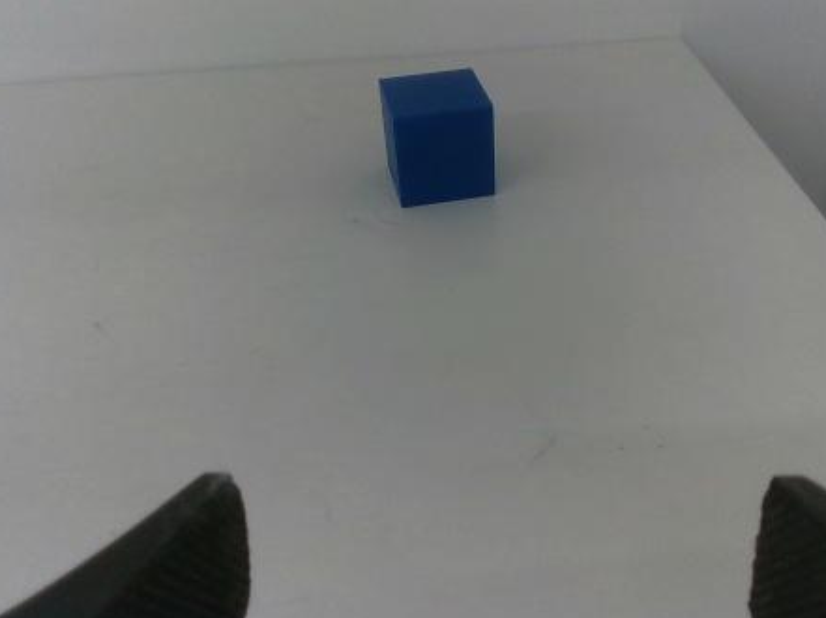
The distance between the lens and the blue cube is 43 cm.
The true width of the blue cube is 5 cm.
